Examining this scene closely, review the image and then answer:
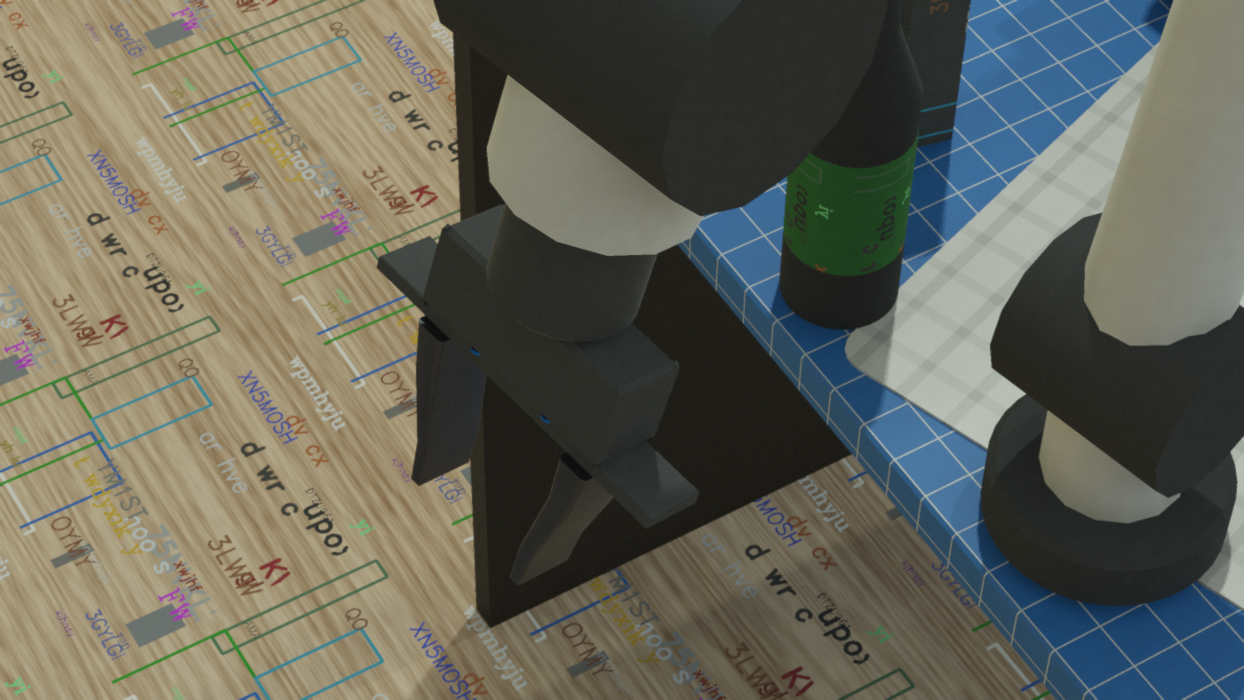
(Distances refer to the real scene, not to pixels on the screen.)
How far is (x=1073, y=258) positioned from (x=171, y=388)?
1.09 meters

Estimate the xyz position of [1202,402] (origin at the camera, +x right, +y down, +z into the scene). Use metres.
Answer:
(0.247, 0.023, 1.286)

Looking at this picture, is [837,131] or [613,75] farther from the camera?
[837,131]

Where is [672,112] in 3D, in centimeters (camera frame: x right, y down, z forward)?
(1.3, -6.3, 80.0)

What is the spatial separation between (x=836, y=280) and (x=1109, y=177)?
18.6 cm

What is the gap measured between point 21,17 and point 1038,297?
140.6cm

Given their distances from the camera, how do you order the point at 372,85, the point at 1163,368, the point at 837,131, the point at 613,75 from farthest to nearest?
the point at 372,85
the point at 837,131
the point at 1163,368
the point at 613,75

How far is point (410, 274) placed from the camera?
0.97 meters

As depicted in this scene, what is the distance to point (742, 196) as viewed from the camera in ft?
2.80

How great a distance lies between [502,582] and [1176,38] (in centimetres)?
97.2

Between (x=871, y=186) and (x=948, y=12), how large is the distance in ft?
0.45

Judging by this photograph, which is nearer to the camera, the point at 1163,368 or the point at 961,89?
the point at 1163,368

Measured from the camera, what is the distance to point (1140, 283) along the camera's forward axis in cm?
127.2

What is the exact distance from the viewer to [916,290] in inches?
59.46

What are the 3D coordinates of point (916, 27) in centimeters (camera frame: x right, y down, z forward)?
(14.7, -16.1, 150.8)

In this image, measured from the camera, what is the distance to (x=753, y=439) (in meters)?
2.14

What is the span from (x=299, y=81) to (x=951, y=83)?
3.358ft

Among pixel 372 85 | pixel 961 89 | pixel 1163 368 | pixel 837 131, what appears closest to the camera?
pixel 1163 368

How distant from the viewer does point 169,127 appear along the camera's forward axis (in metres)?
2.44

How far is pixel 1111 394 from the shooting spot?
1295 millimetres

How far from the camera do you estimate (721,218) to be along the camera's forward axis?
1543 mm

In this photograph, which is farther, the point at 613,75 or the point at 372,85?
the point at 372,85

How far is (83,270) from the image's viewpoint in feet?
7.66
